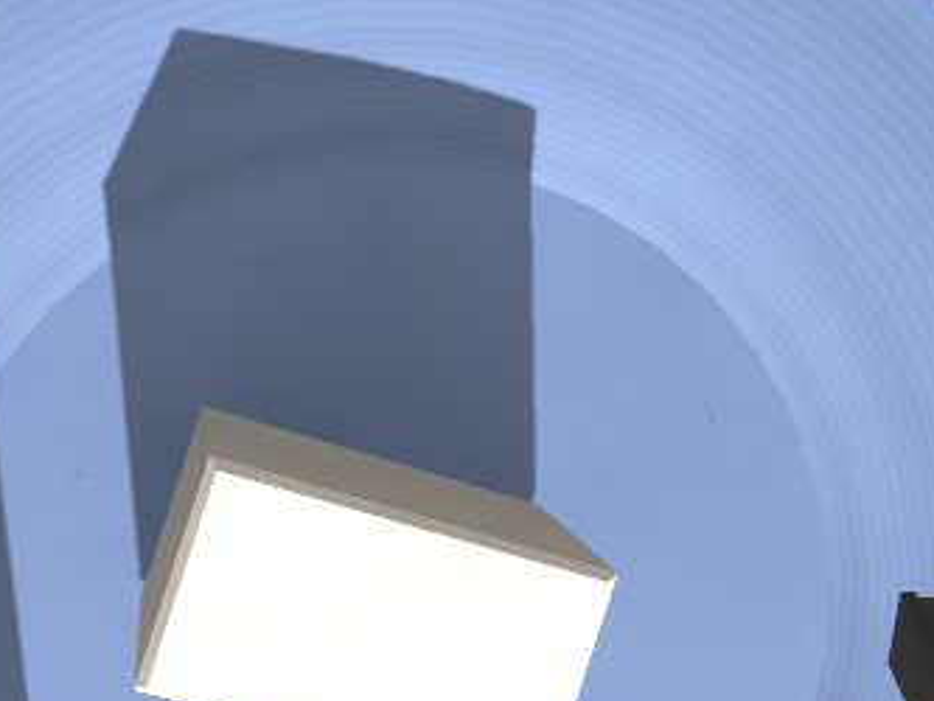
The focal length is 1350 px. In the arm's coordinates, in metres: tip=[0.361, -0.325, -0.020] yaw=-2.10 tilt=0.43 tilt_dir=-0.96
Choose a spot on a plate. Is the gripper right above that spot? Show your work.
Plate: at (385, 242)
Spot straight below the gripper: (286, 546)
Offset right in the image ≈ 0.016 m
Offset up in the image ≈ 0.030 m
Image right, in the arm's axes = (cos(yaw), sin(yaw)) = (cos(-2.10), sin(-2.10)) = (-0.505, -0.863)
Image up, in the arm's axes = (-sin(yaw), cos(yaw)) = (0.863, -0.505)
Move = offset right * image right + offset up * image up = 0.016 * (-0.505, -0.863) + 0.030 * (0.863, -0.505) = (0.018, -0.029) m
New position = tip + move = (0.361, -0.325) + (0.018, -0.029) = (0.379, -0.354) m
Length of the move = sqrt(0.018^2 + (-0.029)^2) = 0.034 m
Lined up (within 0.02 m)? 0.034 >= 0.02, so no
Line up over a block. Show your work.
Block: at (368, 604)
Spot straight below the gripper: (286, 546)
Offset right in the image ≈ 0.009 m
Offset up in the image ≈ -0.007 m
Image right, in the arm's axes = (cos(yaw), sin(yaw)) = (cos(-2.10), sin(-2.10)) = (-0.505, -0.863)
Image up, in the arm's axes = (-sin(yaw), cos(yaw)) = (0.863, -0.505)
Move = offset right * image right + offset up * image up = 0.009 * (-0.505, -0.863) + (-0.007) * (0.863, -0.505) = (-0.011, -0.004) m
New position = tip + move = (0.361, -0.325) + (-0.011, -0.004) = (0.350, -0.329) m
Length of the move = sqrt((-0.011)^2 + (-0.004)^2) = 0.012 m
Lined up already (within 0.02 m)? 0.012 < 0.02, so yes
